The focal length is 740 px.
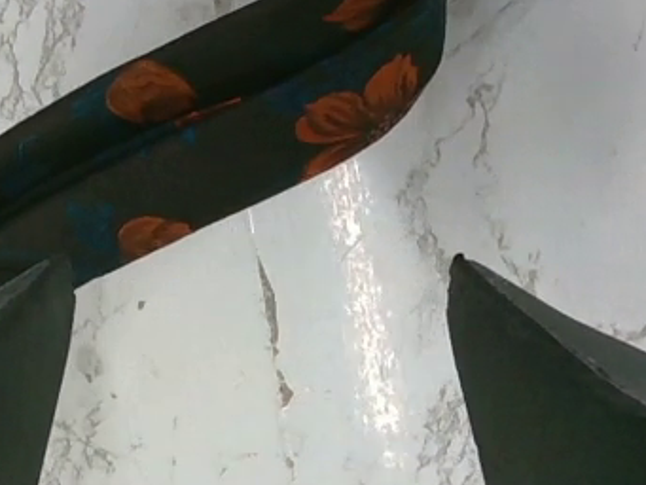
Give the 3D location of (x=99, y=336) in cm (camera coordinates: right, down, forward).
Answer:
(-8.8, 3.7, 28.9)

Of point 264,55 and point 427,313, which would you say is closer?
point 264,55

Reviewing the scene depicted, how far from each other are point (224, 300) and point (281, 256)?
0.094 feet

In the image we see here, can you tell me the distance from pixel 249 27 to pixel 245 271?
0.103m

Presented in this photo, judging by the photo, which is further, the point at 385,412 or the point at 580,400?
the point at 385,412

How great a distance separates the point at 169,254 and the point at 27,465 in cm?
15.0

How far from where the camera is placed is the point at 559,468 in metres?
0.101

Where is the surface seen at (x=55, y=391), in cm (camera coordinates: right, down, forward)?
(-5.1, 2.8, 14.1)

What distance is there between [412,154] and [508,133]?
0.097 feet

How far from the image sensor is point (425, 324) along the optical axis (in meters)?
0.244

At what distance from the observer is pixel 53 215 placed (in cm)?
19.1

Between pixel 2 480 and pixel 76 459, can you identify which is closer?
pixel 2 480

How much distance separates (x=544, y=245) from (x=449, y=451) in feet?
0.249

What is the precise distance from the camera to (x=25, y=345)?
0.121 m

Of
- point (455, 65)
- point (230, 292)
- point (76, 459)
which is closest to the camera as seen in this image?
point (455, 65)

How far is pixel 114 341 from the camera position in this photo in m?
0.287

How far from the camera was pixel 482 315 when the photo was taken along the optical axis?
0.132 m

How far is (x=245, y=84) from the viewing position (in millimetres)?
186

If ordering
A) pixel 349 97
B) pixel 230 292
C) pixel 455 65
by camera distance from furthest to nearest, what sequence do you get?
1. pixel 230 292
2. pixel 455 65
3. pixel 349 97

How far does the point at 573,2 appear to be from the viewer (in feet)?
0.683

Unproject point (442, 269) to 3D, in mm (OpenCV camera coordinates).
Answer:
(37, 8, 238)

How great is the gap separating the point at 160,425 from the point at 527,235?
0.156 meters

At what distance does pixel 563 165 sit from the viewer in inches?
8.64
